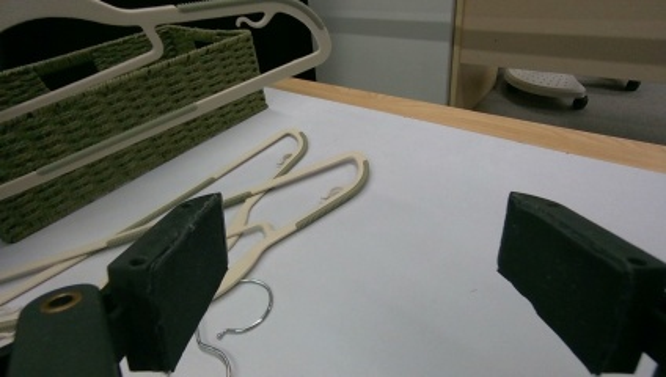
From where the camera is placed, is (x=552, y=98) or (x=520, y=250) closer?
(x=520, y=250)

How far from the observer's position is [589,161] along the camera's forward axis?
347 millimetres

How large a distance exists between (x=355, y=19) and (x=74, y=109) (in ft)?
4.832

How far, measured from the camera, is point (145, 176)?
441 millimetres

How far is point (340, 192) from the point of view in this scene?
356 millimetres

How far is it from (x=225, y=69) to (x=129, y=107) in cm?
14.1

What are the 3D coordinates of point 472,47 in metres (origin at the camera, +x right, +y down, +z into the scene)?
(0.566, -0.569, 1.377)

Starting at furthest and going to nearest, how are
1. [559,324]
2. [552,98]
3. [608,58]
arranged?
[552,98] → [608,58] → [559,324]

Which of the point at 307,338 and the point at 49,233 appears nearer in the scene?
the point at 307,338

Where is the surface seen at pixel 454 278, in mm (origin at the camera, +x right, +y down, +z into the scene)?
(93, 69, 259)

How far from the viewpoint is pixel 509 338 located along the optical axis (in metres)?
0.218

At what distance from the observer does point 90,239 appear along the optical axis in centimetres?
35.5

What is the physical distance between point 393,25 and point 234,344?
60.82 inches

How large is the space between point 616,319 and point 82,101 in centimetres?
46.5

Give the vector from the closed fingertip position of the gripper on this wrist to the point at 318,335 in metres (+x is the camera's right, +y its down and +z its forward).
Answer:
(-0.019, 0.096, 0.126)

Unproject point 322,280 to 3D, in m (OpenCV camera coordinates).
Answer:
(-0.008, 0.074, 0.275)

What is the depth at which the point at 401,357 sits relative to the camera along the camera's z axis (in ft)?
0.715

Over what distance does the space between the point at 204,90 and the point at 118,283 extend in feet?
1.516

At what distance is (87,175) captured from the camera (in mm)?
396

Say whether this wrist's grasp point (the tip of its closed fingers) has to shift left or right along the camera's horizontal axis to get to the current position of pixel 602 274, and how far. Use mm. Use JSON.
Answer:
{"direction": "right", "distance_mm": 44}

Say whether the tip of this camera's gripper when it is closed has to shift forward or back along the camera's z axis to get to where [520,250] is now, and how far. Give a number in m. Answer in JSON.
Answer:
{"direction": "back", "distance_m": 0.022}

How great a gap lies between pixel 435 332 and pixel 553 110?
1.775 m

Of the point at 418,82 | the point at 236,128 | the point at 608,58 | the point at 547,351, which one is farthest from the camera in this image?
the point at 418,82

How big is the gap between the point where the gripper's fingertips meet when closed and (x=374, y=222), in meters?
0.212

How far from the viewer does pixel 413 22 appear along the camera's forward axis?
143.7 centimetres

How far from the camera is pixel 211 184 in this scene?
1.342ft

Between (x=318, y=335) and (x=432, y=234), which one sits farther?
(x=432, y=234)
